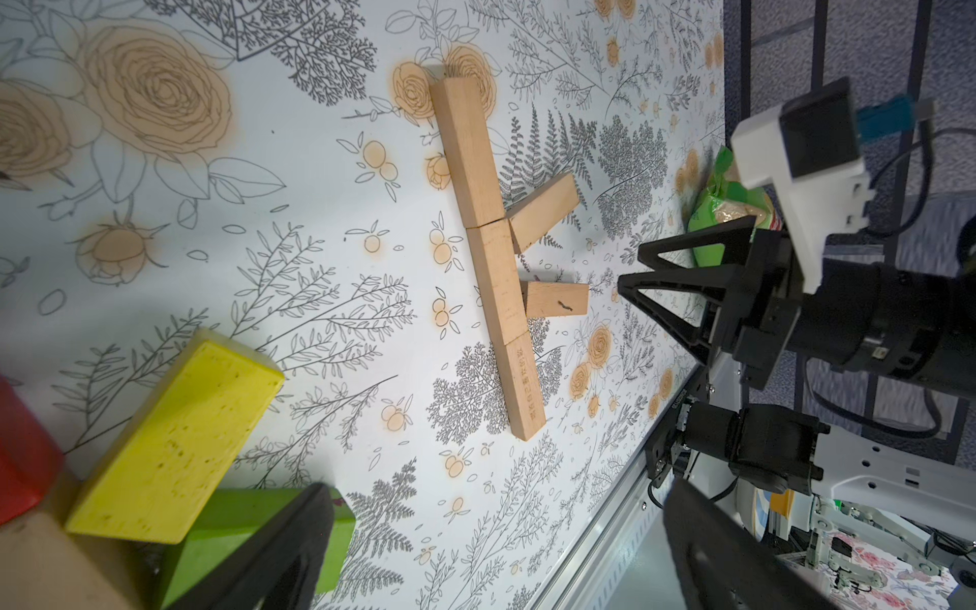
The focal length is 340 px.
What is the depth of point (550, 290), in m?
0.256
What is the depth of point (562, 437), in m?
0.305
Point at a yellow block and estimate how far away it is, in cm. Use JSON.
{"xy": [147, 490], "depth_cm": 10.7}
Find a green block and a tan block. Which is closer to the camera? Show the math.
Green block: pixel (235, 513), depth: about 13.2 cm
Tan block: pixel (462, 125), depth: about 19.1 cm
Depths: 13.2 < 19.1
Closer: green block
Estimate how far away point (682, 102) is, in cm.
41.0
